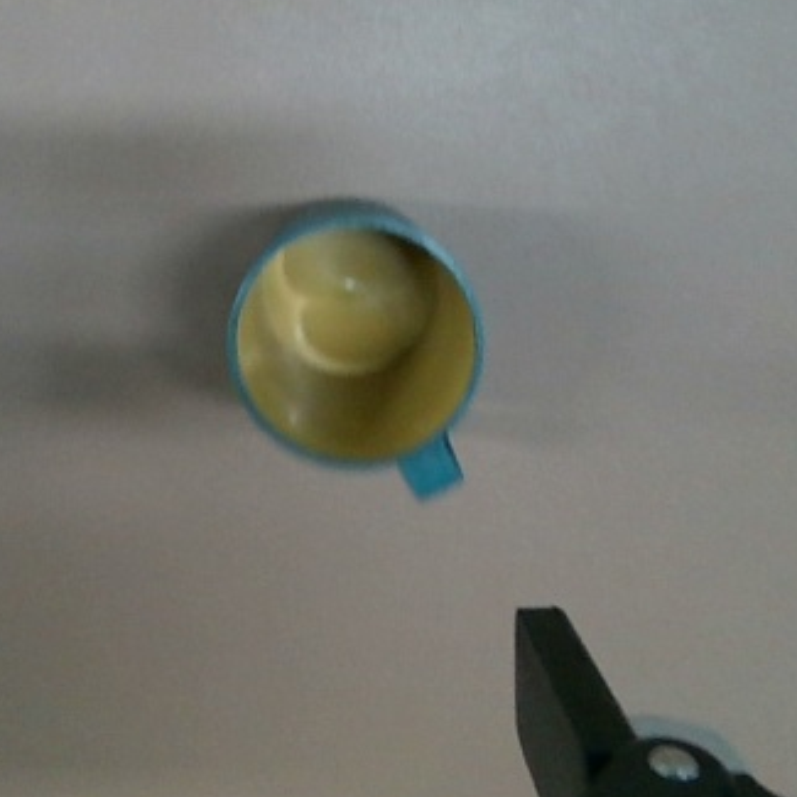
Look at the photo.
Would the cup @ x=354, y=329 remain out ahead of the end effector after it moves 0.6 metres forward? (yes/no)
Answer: No.
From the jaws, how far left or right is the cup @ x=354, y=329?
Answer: It's 1.3 inches right.
